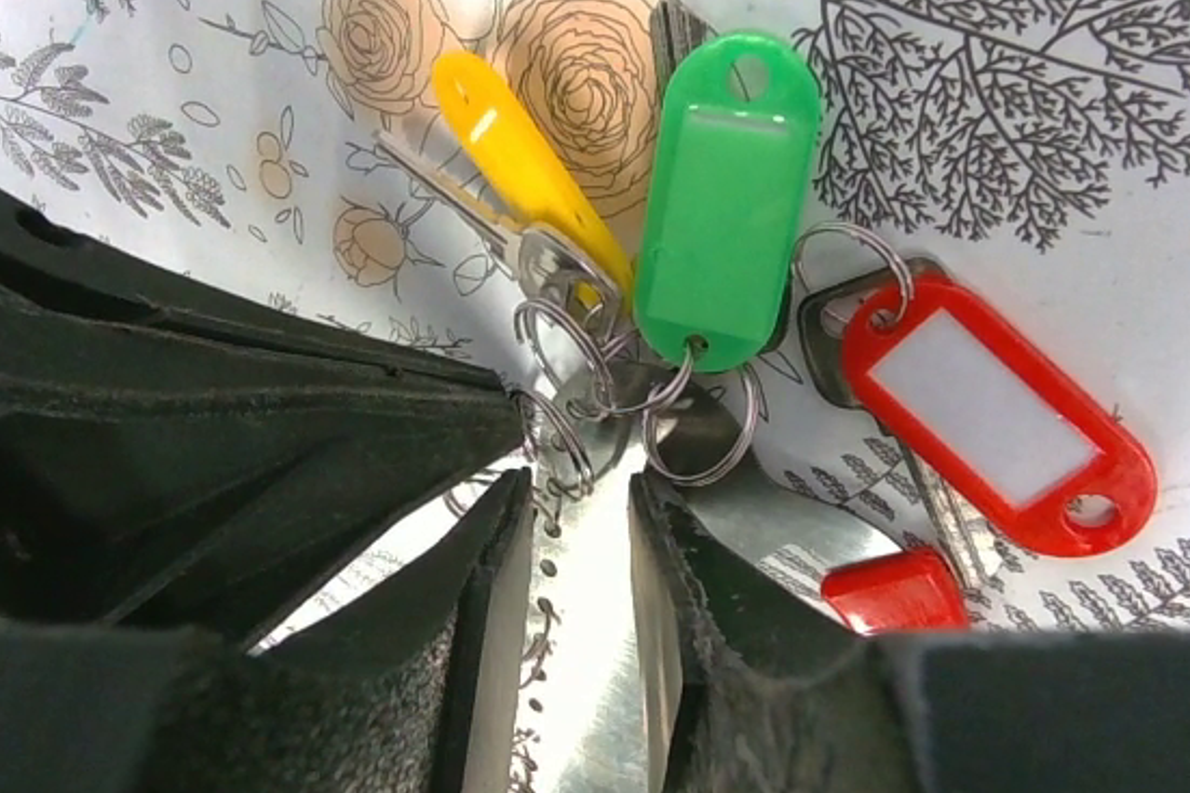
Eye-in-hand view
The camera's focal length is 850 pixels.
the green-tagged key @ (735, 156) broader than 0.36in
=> Yes
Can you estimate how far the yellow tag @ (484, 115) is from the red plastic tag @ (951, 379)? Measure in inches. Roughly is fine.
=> 3
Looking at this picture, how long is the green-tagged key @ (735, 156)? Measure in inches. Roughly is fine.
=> 2
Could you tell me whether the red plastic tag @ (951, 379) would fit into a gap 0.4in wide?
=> No
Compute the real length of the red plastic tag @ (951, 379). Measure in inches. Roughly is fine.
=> 2
